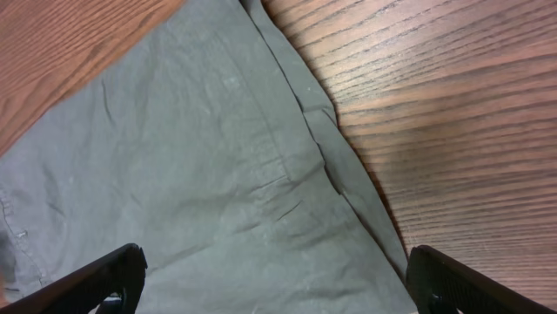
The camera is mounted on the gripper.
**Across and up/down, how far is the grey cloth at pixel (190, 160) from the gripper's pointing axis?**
Left by 8.3cm; down by 4.5cm.

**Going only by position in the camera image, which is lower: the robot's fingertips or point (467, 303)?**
Point (467, 303).

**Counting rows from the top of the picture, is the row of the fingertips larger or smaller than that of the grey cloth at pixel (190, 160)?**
Larger.

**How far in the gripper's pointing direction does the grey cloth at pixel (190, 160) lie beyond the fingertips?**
~17.0cm.

